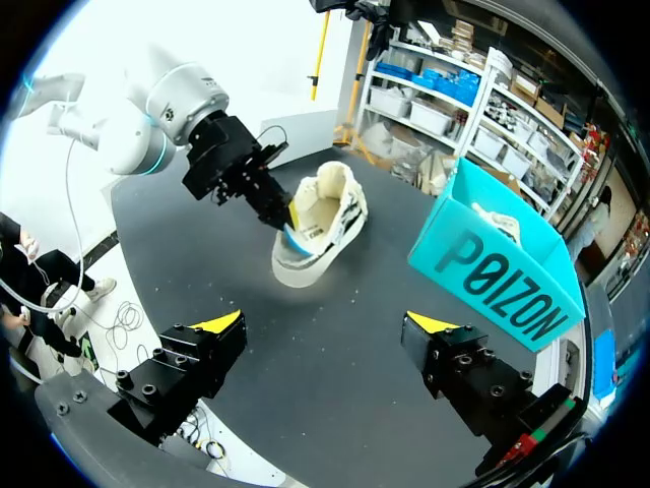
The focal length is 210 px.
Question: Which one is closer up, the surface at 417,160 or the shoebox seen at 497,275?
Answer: The shoebox seen at 497,275.

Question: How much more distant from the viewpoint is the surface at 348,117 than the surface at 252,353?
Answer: Approximately 1.813 metres.

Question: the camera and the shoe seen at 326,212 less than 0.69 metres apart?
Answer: Yes.

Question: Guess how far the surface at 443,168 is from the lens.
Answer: Approximately 1.668 metres.

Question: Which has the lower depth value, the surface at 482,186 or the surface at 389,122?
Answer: The surface at 482,186.

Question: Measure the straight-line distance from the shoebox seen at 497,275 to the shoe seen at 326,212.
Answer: Approximately 0.301 metres.

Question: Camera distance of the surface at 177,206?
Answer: Approximately 0.388 metres.

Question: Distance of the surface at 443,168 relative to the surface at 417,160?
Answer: Approximately 0.252 metres.

